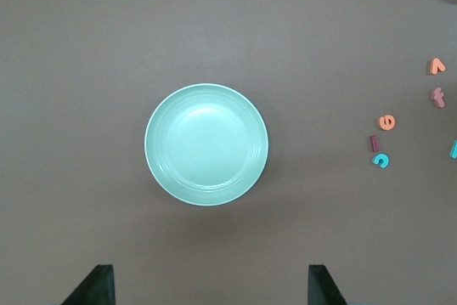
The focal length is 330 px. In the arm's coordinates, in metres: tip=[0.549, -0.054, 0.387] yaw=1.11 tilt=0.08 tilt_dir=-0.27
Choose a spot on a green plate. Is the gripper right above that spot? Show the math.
Green plate: pixel (206, 144)
Where the gripper would land: (223, 146)
Error right in the picture ≈ -0.028 m
Error up in the picture ≈ 0.002 m
Picture right, in the arm's axes = (cos(yaw), sin(yaw)) = (cos(1.11), sin(1.11)) = (0.445, 0.896)
Picture up, in the arm's axes = (-sin(yaw), cos(yaw)) = (-0.896, 0.445)
Move = error right · picture right + error up · picture up = -0.028 · (0.445, 0.896) + 0.002 · (-0.896, 0.445) = (-0.014, -0.024) m
New position = tip + move = (0.549, -0.054) + (-0.014, -0.024) = (0.535, -0.078) m
Length of the move = √((-0.014)² + (-0.024)²) = 0.028 m
Lined up (within 0.02 m)? 0.028 ≥ 0.02, so no
